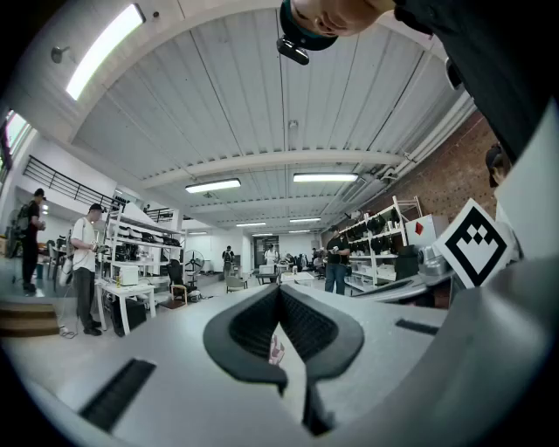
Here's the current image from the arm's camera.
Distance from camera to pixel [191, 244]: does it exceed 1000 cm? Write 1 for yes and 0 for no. 0
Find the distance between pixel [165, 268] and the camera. 414.4 cm.
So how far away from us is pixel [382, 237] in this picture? 225.2 cm.
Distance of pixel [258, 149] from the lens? 196.9 cm.
